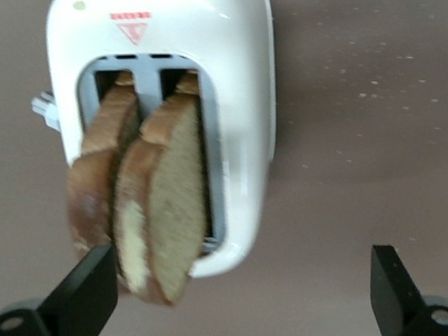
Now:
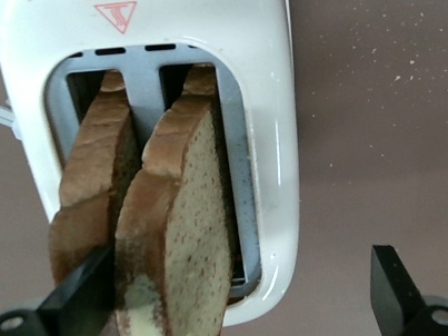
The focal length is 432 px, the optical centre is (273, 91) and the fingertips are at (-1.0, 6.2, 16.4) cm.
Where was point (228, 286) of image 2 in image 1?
[200, 241]
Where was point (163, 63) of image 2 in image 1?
[163, 67]
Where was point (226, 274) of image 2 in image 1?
[199, 231]
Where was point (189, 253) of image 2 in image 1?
[168, 198]
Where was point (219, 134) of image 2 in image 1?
[201, 123]
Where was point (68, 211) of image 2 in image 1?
[84, 157]
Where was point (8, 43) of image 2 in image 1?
[56, 47]
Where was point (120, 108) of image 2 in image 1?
[128, 95]
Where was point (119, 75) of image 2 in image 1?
[130, 73]
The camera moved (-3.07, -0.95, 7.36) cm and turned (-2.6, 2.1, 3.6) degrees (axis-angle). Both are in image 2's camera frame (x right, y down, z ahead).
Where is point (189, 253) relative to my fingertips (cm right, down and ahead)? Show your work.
In image 1: (168, 198)
Lens distortion: small
With the camera's turn undone = (168, 198) rotated by (2.6, -2.1, -3.6) degrees = (159, 185)
Shift in y = 185 - 253 = -68 px
Pixels from centre = 185 - 91 = 94 px
Depth = (focal length · move down - pixels from centre · move ahead) / shift = (432 · (-0.95) - 94 · 7.36) / (-68) = (-410.4 - 691.84) / (-68) = -1102.24 / (-68) = 16.2 cm
Right of the camera = (x - centre x) · depth / focal length = (189 - 273) · 16.2 / 432 = -3.1 cm
Down from the camera = (y - centre y) · depth / focal length = (253 - 91) · 16.2 / 432 = 6.1 cm
From the fingertips = (right, down, depth) - fingertips = (-3.1, 6.1, 16.2) - (-1.0, 6.2, 16.4) = (-2.1, -0.1, -0.2) cm
Between the fingers? maybe
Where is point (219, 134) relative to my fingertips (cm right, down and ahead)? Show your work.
In image 1: (201, 123)
Lens distortion: small
With the camera's turn undone = (201, 123) rotated by (2.6, -2.1, -3.6) degrees = (186, 108)
Shift in x = 186 - 219 = -33 px
Pixels from centre = 186 - 273 = -87 px
Depth = (focal length · move right - pixels from centre · move ahead) / shift = (432 · (-3.07) - (-87) · 7.36) / (-33) = (-1326.24 - (-640.32)) / (-33) = -685.92 / (-33) = 20.8 cm
Right of the camera = (x - centre x) · depth / focal length = (219 - 273) · 20.8 / 432 = -2.6 cm
Down from the camera = (y - centre y) · depth / focal length = (134 - 91) · 20.8 / 432 = 2.1 cm
From the fingertips = (right, down, depth) - fingertips = (-2.6, 2.1, 20.8) - (-1.0, 6.2, 16.4) = (-1.6, -4.1, 4.4) cm
Between the fingers? no
